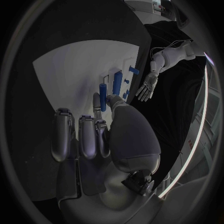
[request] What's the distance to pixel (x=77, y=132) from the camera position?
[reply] About 154 mm.
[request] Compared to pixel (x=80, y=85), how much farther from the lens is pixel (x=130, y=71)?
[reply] About 164 mm.
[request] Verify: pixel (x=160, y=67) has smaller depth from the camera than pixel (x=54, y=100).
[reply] No.
